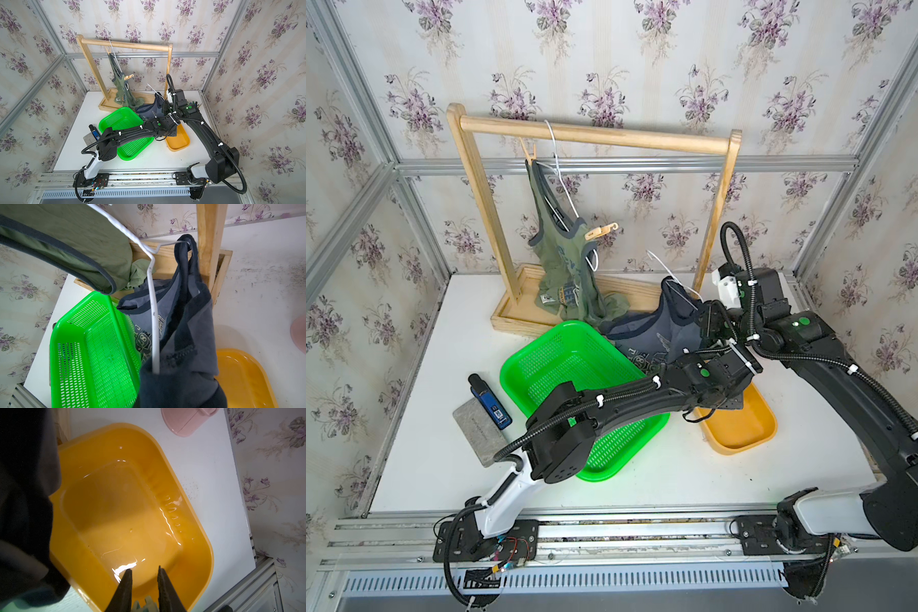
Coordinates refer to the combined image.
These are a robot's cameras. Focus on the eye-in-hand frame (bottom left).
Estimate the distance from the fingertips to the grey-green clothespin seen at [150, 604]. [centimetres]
2.1
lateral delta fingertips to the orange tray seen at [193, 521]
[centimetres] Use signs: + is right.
+7.0
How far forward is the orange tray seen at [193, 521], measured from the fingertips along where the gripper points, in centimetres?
8.3
